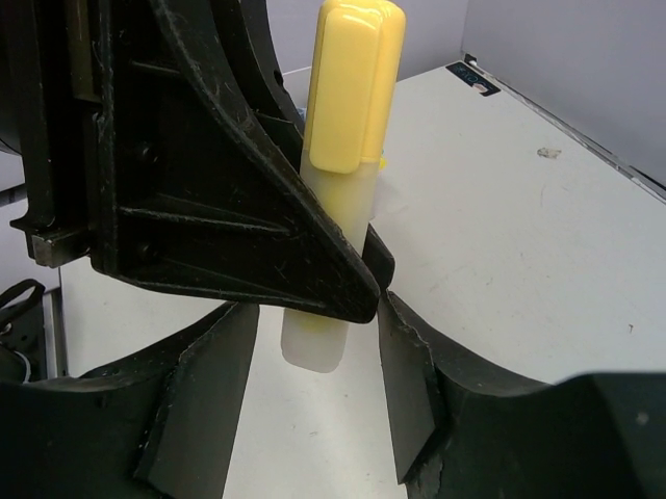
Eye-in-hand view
For the fingertips to be even with the yellow marker, the arm must advance 1.0 in.
Measured sideways from the fingers, the position of the yellow marker is 0.5 in right.
